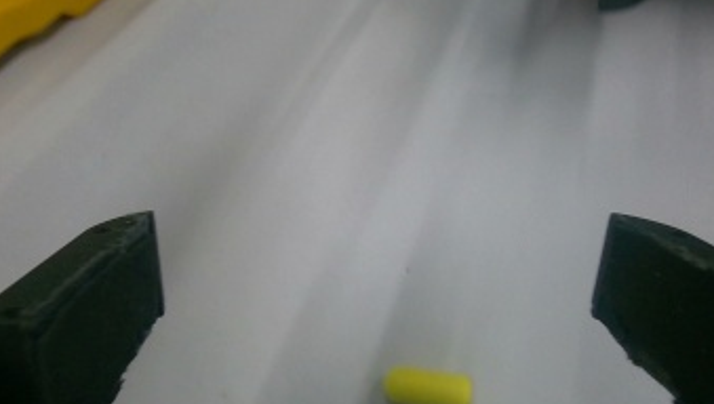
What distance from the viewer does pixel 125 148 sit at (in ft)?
0.589

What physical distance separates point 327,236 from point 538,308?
0.257 feet

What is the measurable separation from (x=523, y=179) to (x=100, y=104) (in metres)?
0.182

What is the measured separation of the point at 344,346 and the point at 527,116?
13.5 centimetres

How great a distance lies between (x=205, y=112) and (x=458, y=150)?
0.359ft

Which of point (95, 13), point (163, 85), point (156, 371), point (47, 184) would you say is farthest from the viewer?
point (95, 13)

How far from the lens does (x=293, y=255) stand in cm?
16.3

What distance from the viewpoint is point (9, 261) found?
150 millimetres

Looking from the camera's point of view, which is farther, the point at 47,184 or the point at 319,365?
the point at 47,184

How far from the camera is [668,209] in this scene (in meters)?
0.192

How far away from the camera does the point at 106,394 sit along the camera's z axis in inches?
2.70

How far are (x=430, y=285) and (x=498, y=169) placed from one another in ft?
0.205

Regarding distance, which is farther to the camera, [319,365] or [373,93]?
[373,93]

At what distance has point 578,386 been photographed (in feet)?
0.492

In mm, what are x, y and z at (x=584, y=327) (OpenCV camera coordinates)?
(78, 43, 161)

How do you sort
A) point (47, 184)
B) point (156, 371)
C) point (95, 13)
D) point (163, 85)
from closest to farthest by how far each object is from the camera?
point (156, 371) → point (47, 184) → point (163, 85) → point (95, 13)

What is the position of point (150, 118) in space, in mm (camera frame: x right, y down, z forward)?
(-87, -35, 189)

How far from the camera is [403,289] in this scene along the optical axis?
16.1 cm

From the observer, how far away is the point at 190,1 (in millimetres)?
233

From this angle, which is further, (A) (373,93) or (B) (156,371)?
(A) (373,93)

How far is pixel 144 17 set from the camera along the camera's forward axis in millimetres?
222

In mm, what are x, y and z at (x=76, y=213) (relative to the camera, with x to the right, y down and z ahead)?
(-103, 4, 162)

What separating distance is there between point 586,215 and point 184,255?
6.12 inches
